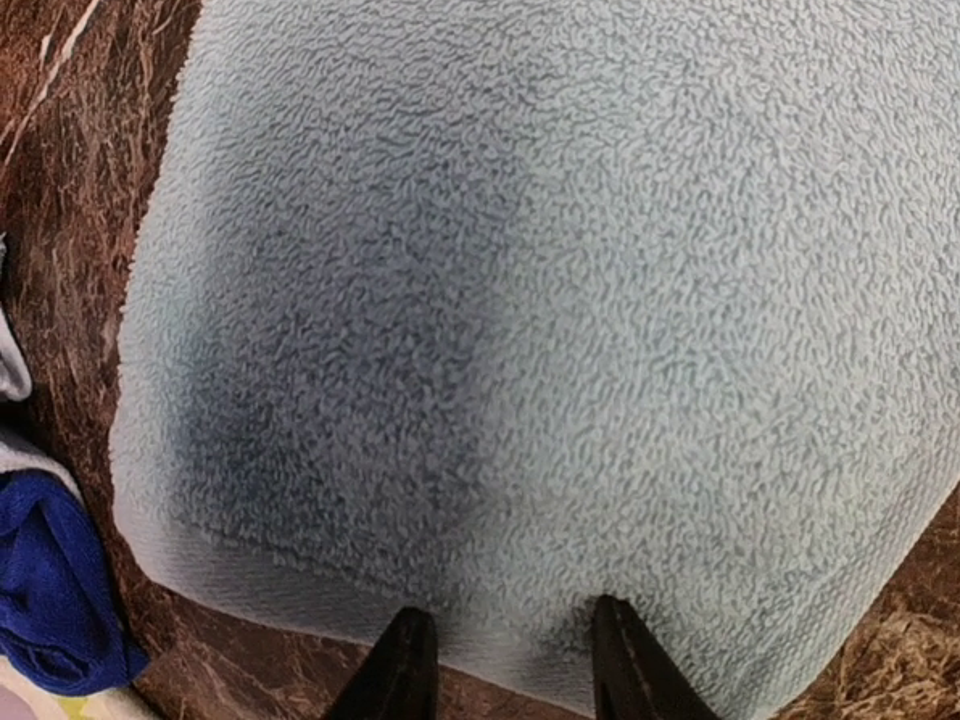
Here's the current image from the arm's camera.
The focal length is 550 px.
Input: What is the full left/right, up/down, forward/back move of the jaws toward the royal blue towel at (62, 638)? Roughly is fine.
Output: left by 153 millimetres, down by 60 millimetres, forward by 11 millimetres
